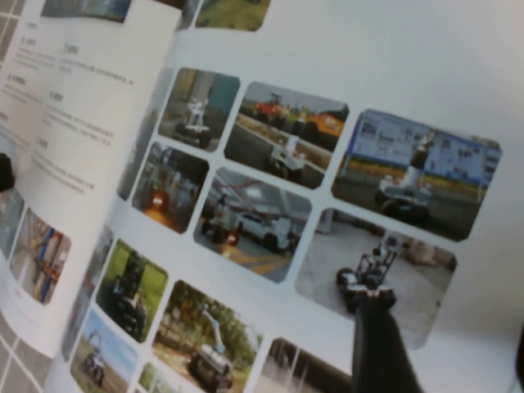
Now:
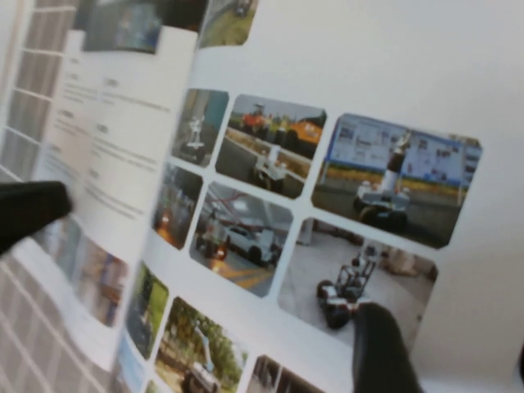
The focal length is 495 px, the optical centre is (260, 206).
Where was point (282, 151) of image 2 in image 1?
[301, 141]
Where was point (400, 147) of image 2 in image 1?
[424, 145]
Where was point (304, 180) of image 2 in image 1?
[325, 171]
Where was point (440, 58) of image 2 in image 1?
[466, 62]
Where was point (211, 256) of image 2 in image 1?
[221, 242]
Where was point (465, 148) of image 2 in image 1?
[486, 150]
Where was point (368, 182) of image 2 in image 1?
[390, 176]
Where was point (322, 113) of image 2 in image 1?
[345, 107]
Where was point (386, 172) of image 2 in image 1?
[409, 168]
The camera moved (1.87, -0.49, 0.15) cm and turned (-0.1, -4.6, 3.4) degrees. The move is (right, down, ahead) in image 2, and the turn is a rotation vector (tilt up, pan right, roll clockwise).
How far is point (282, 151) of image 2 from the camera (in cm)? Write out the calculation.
In image 1: (301, 141)
Lens distortion: small
With the camera's turn undone = (301, 141) rotated by (0.1, 4.6, -3.4) degrees = (337, 136)
Shift in x = 337 - 282 = 55 px
Pixels from centre = 337 - 260 = 77 px
Depth = (focal length · move right - pixels from centre · move ahead) / shift = (495 · 1.87 - 77 · 0.15) / 55 = (925.65 - 11.55) / 55 = 914.1 / 55 = 16.6 cm
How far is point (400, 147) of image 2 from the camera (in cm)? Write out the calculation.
In image 1: (424, 145)
Lens distortion: small
With the camera's turn undone = (424, 145) rotated by (0.1, 4.6, -3.4) degrees = (465, 131)
Shift in x = 465 - 400 = 65 px
Pixels from centre = 465 - 260 = 205 px
Depth = (focal length · move right - pixels from centre · move ahead) / shift = (495 · 1.87 - 205 · 0.15) / 65 = (925.65 - 30.75) / 65 = 894.9 / 65 = 13.8 cm
